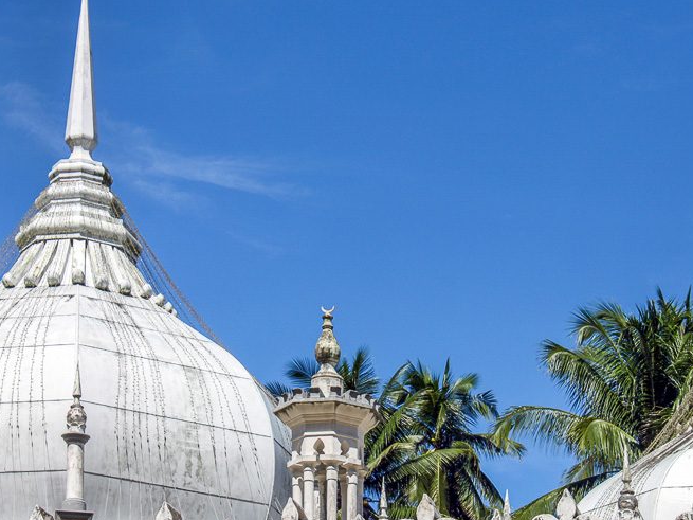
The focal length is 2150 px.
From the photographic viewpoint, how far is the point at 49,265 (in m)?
34.8

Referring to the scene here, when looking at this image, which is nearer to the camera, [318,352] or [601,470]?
[318,352]

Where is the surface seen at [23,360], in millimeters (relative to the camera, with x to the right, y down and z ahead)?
(-4746, 1478, 31774)

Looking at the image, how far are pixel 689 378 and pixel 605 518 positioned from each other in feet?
33.0

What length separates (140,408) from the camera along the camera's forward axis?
31323mm

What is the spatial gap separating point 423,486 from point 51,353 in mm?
10739

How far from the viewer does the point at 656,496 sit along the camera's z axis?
30834mm

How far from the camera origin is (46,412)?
102 feet

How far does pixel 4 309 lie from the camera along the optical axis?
33.6 m

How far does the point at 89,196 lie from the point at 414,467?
8.84 m

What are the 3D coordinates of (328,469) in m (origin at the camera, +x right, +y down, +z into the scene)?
(-0.22, 2.52, 25.90)

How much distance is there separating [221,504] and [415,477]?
10108mm

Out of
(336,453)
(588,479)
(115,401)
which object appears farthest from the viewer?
(588,479)

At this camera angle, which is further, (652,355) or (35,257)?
(652,355)

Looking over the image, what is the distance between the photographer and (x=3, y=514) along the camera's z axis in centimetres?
3005

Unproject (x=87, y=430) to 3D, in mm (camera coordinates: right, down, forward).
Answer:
(-3641, 2393, 30336)

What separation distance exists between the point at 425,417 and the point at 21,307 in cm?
1174

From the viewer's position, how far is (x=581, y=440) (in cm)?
3888

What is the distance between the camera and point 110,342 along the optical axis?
32359mm

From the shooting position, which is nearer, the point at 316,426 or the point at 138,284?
the point at 316,426

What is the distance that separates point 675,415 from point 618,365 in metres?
6.74

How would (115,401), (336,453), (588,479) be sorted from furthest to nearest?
(588,479)
(115,401)
(336,453)

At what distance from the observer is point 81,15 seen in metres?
38.6
